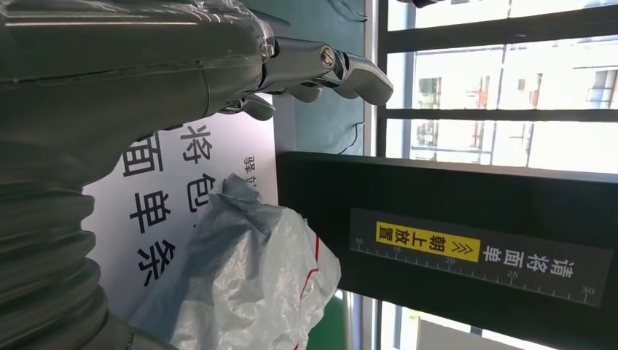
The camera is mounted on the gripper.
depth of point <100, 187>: 15.3 centimetres.
